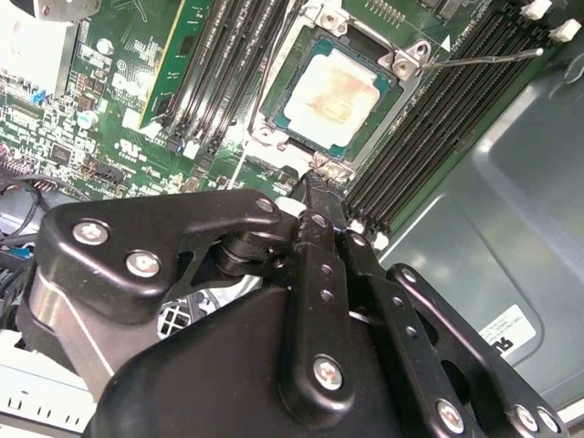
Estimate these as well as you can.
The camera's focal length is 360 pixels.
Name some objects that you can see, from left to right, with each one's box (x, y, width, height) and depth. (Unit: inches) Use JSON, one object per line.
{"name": "green motherboard", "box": [0, 0, 560, 230], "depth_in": 7.2}
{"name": "black memory slot", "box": [165, 0, 67, 125], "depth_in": 7.2}
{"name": "black memory slot", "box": [180, 0, 68, 132], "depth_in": 7.3}
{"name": "black memory slot", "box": [199, 0, 87, 143], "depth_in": 7.2}
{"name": "black memory slot", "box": [345, 3, 206, 225], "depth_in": 8.3}

